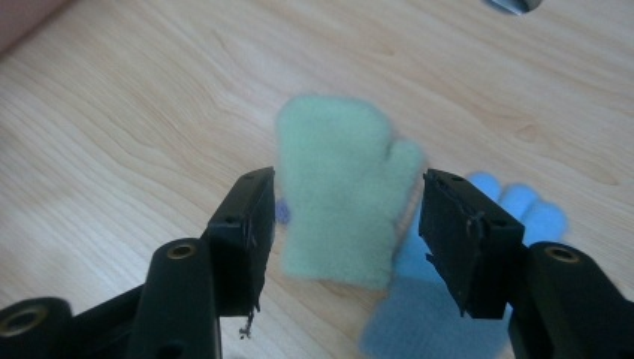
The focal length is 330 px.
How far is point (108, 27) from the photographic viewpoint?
251 mm

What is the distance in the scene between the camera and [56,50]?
9.67 inches

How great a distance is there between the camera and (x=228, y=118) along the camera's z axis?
0.727ft

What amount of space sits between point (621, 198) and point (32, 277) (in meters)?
0.357

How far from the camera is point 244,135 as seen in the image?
0.217 m

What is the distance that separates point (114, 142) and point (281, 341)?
16.9cm

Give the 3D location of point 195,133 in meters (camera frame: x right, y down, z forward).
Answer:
(-0.082, -0.031, 0.219)

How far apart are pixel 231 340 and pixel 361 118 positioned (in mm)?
144

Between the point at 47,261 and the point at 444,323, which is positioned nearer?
the point at 444,323

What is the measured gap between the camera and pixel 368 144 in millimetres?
186

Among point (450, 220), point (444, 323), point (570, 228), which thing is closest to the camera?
point (450, 220)

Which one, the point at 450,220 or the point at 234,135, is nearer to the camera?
the point at 450,220

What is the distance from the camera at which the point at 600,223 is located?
19.0cm

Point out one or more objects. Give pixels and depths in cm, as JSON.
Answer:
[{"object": "green mitten", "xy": [340, 189], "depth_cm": 18.3}]

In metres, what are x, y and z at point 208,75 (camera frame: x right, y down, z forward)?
(-0.078, -0.075, 0.234)

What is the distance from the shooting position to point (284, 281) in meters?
0.187

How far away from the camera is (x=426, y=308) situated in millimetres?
167

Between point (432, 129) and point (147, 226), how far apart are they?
0.192m
